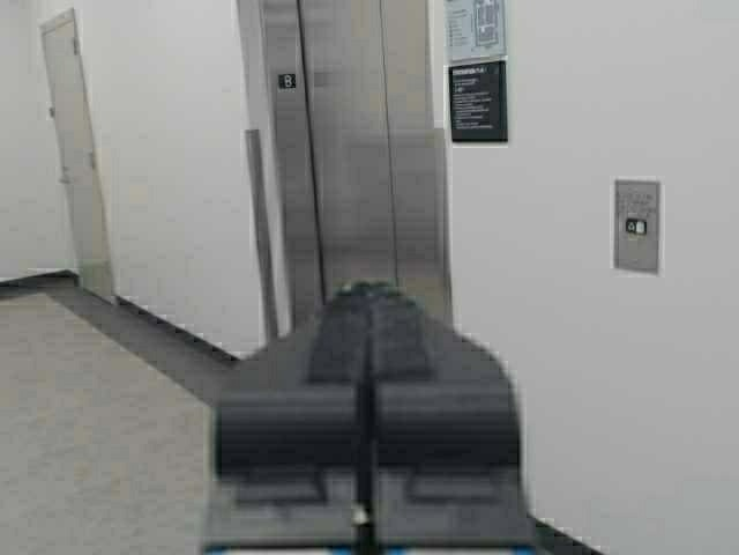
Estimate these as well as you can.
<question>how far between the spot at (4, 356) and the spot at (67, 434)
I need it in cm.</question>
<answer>about 121.3 centimeters</answer>
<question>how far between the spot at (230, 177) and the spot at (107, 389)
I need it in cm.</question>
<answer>about 110.2 centimeters</answer>
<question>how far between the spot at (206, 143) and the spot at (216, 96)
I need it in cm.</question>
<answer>about 23.7 centimeters</answer>
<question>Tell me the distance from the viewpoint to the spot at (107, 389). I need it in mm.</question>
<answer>about 3244 millimeters</answer>
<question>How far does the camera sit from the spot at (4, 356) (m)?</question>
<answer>about 3.764 meters</answer>
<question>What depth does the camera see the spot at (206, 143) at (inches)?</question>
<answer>about 123.3 inches</answer>
